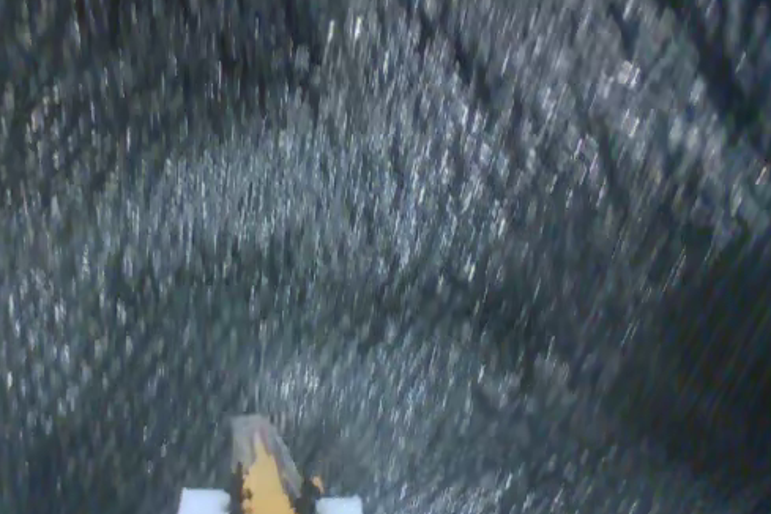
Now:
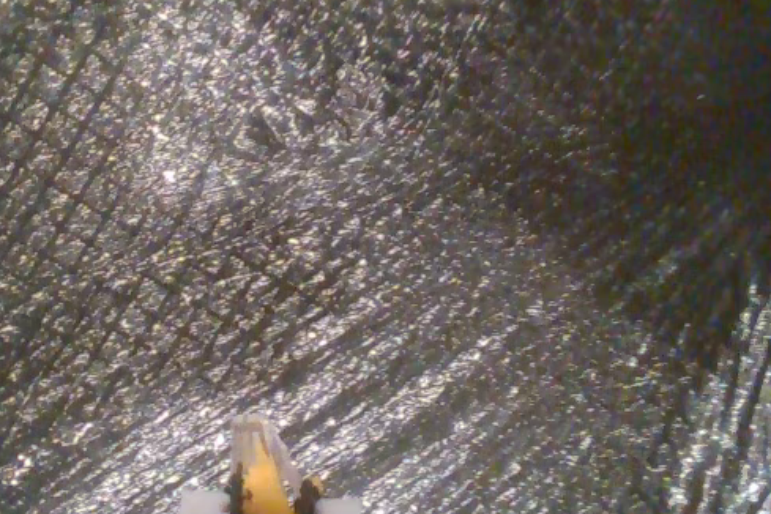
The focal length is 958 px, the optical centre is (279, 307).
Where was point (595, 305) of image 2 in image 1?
out of view
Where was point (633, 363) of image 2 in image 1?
out of view
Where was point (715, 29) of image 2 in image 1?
out of view
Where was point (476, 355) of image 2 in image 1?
out of view
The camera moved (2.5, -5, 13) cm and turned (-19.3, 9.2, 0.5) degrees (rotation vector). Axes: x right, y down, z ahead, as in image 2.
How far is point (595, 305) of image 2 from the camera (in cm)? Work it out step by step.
Match in image 1: out of view, so can't triangulate
Depth by eye ≈ 29.7 cm
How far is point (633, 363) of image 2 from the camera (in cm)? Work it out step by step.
Match in image 1: out of view, so can't triangulate
Depth by eye ≈ 30.4 cm
